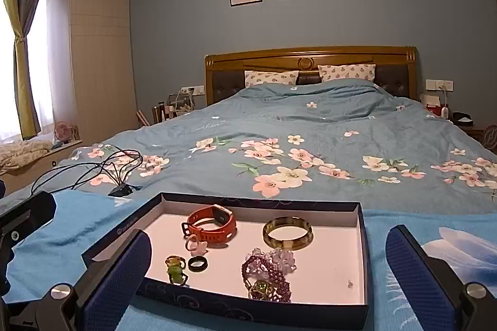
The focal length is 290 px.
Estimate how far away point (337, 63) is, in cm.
217.3
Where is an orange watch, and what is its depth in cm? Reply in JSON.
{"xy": [214, 212], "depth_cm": 39.9}
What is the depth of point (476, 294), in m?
0.06
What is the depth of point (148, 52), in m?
2.73
